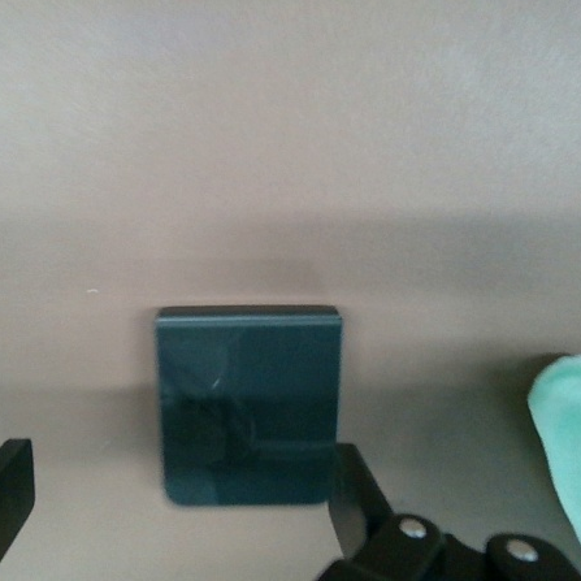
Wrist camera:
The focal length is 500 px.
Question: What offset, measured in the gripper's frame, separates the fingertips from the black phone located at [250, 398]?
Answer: Right 2.4 cm, then up 0.4 cm, then forward 3.9 cm.

